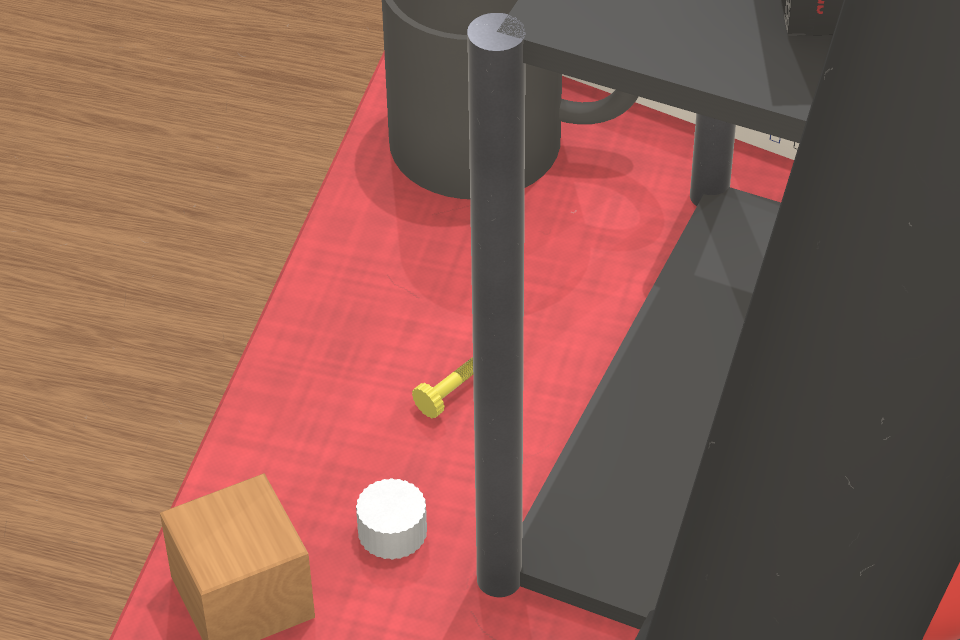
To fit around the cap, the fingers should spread 2.6 cm.
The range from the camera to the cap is 88.5 cm.
